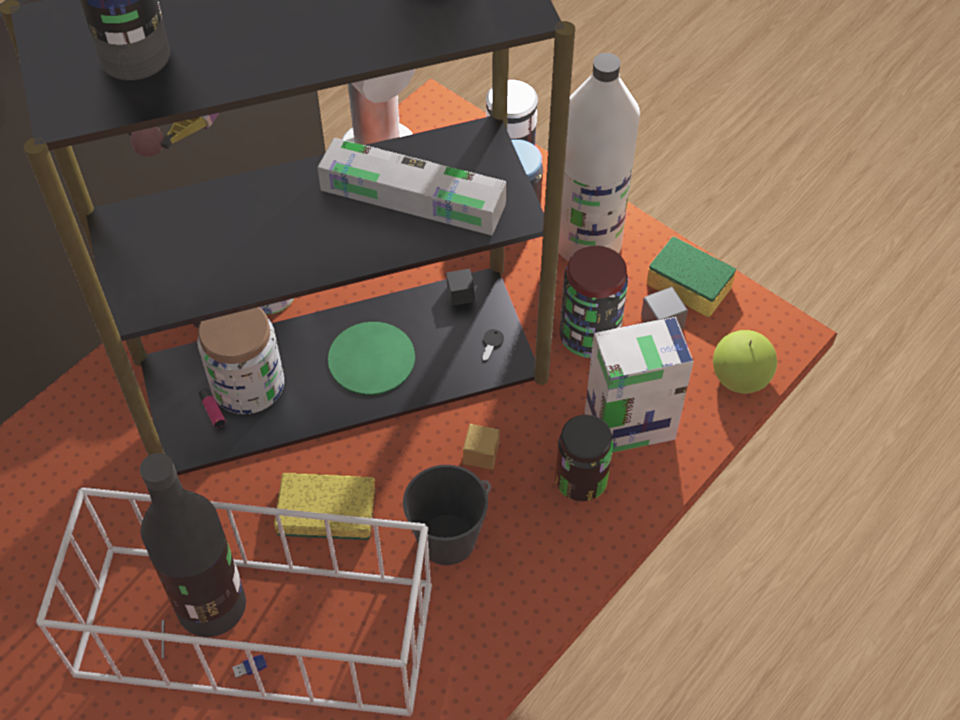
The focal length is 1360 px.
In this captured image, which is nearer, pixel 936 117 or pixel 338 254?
pixel 338 254

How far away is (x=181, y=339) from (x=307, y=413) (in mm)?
199

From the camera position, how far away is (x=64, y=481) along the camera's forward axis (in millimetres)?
1559

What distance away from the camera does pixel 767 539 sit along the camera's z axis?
2.436 meters

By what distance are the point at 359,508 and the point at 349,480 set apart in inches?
1.49

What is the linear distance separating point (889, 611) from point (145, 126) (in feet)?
5.590

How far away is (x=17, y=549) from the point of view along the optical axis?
151.1 cm

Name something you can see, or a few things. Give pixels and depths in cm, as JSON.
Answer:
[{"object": "block", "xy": [481, 446], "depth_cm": 154.4}, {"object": "jar", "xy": [241, 360], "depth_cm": 150.9}]

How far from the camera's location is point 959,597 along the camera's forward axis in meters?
2.373

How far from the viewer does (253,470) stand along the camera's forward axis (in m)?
1.567

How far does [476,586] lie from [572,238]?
46.9 centimetres

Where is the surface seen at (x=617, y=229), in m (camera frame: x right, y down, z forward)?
(0.172, -0.163, 1.692)

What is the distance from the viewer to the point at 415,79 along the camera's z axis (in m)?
3.085

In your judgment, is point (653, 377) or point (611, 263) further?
point (611, 263)

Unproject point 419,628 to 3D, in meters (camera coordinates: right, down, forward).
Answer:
(-0.065, 0.287, 1.451)

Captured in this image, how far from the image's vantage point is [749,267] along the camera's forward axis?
2.782 metres

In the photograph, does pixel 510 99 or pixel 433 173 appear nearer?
pixel 433 173

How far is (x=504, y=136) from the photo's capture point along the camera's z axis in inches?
58.18
